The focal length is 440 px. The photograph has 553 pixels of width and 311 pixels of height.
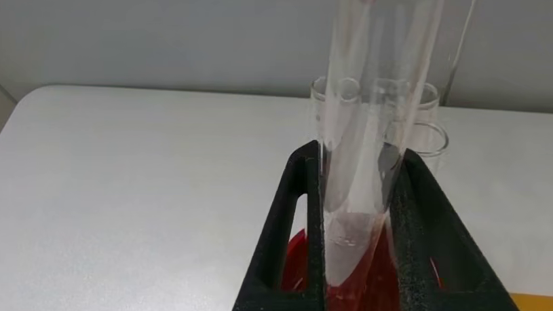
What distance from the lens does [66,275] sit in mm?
327

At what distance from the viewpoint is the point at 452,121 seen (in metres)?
0.358

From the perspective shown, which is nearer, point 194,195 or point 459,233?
point 459,233

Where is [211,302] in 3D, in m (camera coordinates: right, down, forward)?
(-0.044, 0.101, 0.301)

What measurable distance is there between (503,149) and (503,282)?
0.111m

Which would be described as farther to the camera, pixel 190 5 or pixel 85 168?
pixel 85 168

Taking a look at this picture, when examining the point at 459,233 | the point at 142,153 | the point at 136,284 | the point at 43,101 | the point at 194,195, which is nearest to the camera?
the point at 459,233

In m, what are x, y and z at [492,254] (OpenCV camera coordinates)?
(0.152, 0.069, 0.292)

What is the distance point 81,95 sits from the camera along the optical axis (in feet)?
1.398

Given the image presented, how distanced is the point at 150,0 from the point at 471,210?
0.924ft

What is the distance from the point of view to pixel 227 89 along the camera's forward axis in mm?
405

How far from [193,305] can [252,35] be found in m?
0.204

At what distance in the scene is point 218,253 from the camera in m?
0.321

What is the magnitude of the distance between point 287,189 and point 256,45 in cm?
26.1

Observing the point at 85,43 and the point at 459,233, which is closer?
the point at 459,233

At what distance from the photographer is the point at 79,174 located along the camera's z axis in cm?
37.5

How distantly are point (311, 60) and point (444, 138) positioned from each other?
124 mm

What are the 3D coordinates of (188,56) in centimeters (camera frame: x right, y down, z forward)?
(-7.2, -8.2, 37.4)

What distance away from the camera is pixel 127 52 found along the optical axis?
0.382 m

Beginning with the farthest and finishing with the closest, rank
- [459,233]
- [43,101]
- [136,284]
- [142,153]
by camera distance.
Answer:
[43,101] → [142,153] → [136,284] → [459,233]

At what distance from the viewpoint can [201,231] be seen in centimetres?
33.2

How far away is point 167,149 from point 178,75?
6.7cm

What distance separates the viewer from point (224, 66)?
0.379 m
